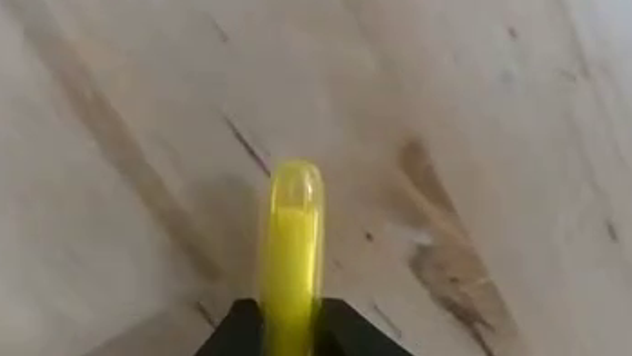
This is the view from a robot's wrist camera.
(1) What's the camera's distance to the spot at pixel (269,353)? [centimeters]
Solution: 9.7 cm
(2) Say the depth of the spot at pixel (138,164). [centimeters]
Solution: 10.3 cm
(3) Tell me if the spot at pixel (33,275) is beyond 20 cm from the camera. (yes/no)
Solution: no
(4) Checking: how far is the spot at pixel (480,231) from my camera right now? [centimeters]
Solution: 11.6 cm
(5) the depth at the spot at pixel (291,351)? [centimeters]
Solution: 9.8 cm
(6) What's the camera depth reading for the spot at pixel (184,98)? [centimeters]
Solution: 10.2 cm
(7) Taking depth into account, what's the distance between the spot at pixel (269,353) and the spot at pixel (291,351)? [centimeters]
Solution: 0.4 cm
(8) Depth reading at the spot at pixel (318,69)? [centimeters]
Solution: 10.5 cm
